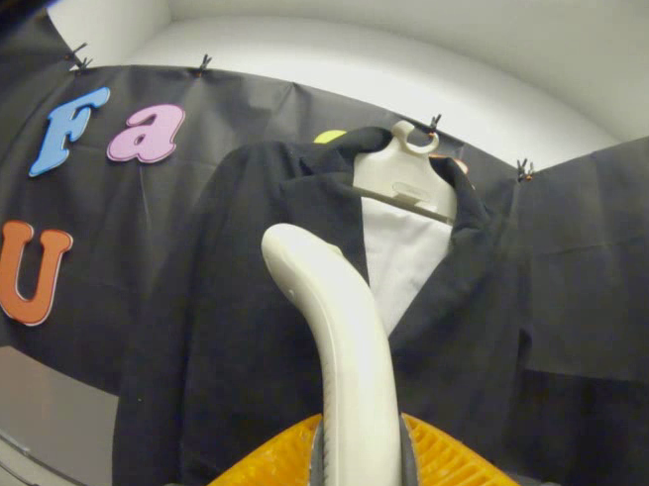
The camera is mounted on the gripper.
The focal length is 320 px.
<question>Looking at this photo, would you say the point at (244, 276) is nearer to the camera than the point at (259, 407)? Return JSON.</question>
<answer>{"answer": false}</answer>
<question>Looking at this photo, would you say the point at (233, 440) is nearer to the camera than the point at (532, 247)? Return JSON.</question>
<answer>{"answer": true}</answer>
<question>Looking at this photo, would you say the point at (425, 219) is nearer to the camera than the point at (186, 159)? Return JSON.</question>
<answer>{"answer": true}</answer>
<question>The point at (244, 276) from the point at (259, 407), distance, in centimeters? Return JSON.</question>
<answer>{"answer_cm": 12.4}</answer>
<question>Tell me the distance from the viewpoint to the point at (422, 354). Answer in centimeters. Return JSON.</question>
<answer>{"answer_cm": 25.7}</answer>
<question>Between the point at (186, 159) and the point at (532, 247), what's the distance, in centimeters? Return JSON.</question>
<answer>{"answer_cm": 101.9}</answer>
